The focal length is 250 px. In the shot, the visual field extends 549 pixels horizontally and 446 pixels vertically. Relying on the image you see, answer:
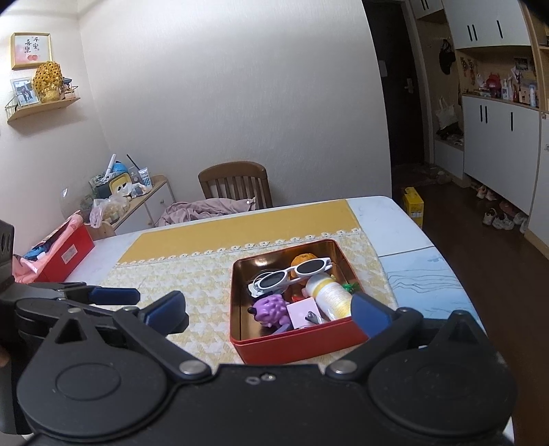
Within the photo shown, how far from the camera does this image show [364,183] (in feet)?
4.521

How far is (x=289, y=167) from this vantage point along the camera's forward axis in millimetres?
1363

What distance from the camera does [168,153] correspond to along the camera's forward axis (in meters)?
1.347

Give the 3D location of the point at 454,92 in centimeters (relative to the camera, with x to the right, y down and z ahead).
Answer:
(208.8, -159.9, 196.0)

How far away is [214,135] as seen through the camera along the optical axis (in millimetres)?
1293

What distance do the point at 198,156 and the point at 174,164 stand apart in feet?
0.530

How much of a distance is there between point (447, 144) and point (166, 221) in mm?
2816

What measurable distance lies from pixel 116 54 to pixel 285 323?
165.5cm

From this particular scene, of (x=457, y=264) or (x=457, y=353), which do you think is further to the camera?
(x=457, y=264)

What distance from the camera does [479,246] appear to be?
1.346 m

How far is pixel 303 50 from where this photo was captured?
1042 mm

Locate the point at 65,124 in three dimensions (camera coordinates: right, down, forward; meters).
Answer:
(-1.084, -0.585, 0.937)

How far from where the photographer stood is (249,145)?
1.314 m

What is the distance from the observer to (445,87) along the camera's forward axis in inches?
80.66

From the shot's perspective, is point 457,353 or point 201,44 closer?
point 457,353

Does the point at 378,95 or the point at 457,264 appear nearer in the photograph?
the point at 378,95

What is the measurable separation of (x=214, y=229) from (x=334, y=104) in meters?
0.945

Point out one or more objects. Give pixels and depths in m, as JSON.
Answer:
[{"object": "white bottle", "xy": [329, 295], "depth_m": 0.338}, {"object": "pink block", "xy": [302, 310], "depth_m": 0.348}, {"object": "purple toy", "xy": [271, 309], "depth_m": 0.342}, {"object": "orange fruit", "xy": [304, 258], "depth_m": 0.410}, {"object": "red tin box", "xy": [295, 347], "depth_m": 0.297}, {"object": "wooden chair", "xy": [235, 184], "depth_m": 1.375}]
